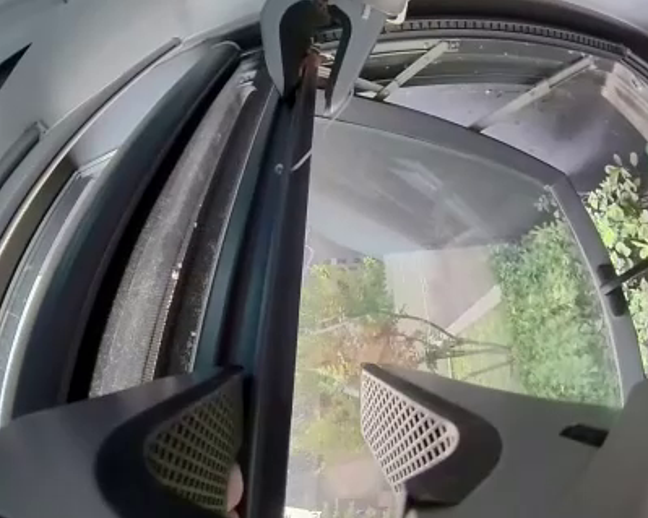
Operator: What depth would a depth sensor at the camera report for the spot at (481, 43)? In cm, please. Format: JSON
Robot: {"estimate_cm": 28.6}
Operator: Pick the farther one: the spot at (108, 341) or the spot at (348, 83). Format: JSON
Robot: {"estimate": "spot at (348, 83)"}
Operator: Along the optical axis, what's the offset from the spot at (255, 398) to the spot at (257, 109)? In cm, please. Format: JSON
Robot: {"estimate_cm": 8.0}
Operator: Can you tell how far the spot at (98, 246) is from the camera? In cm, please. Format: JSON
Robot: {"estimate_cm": 12.8}
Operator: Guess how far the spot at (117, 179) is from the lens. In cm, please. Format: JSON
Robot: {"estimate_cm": 14.8}
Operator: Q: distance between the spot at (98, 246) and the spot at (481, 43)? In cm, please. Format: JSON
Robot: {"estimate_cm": 56.5}
